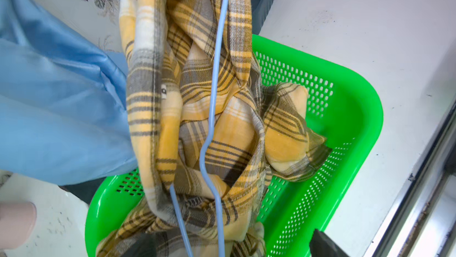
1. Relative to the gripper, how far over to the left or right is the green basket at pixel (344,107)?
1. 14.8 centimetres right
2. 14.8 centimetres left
1
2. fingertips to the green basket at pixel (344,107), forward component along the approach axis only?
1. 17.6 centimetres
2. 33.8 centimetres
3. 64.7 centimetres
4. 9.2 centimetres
1
